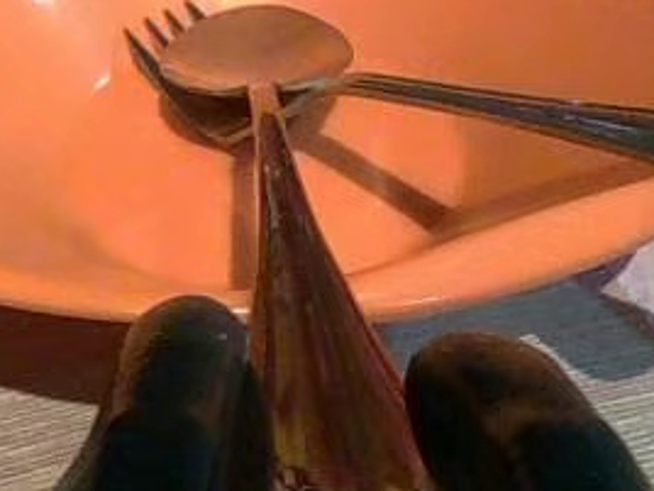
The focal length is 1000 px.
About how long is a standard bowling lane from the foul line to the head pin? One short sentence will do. It is about 18 metres, or 60 feet, long.
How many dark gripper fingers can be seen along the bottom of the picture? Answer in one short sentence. Two dark gripper fingers can be seen.
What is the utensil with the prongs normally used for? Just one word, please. Eating
What is the distance between the camera and the fork near (x=306, y=377)? In millimeters, please. Return JSON. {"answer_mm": 103}
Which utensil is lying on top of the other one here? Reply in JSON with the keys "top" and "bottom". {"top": "spoon", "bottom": "fork"}
